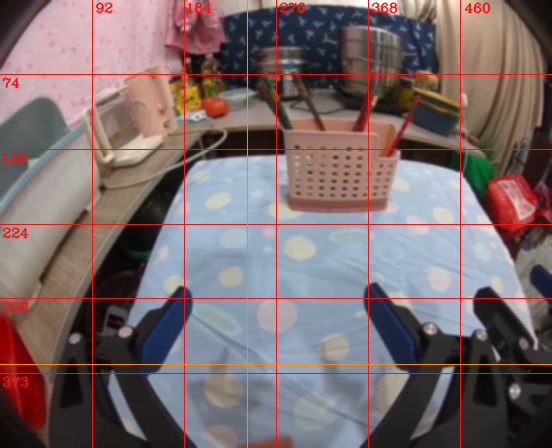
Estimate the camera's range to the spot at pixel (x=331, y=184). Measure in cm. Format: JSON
{"result_cm": 32}
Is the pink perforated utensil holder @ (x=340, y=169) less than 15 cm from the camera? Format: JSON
{"result": false}
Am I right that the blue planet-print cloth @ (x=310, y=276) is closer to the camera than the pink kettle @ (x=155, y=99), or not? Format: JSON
{"result": true}
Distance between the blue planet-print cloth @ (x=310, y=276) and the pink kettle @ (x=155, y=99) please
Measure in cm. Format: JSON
{"result_cm": 63}
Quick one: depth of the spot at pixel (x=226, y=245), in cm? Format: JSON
{"result_cm": 33}
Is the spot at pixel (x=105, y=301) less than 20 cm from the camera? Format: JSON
{"result": false}
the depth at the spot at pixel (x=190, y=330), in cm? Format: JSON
{"result_cm": 23}
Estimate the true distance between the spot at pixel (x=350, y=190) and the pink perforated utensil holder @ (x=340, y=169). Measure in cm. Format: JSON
{"result_cm": 5}
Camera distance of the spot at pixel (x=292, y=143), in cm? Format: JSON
{"result_cm": 29}
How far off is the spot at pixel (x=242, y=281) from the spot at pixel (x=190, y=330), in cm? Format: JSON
{"result_cm": 10}
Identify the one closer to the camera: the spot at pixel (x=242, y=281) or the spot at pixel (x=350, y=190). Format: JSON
{"result": "spot at pixel (x=242, y=281)"}
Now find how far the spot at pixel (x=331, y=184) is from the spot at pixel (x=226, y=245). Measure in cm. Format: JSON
{"result_cm": 19}
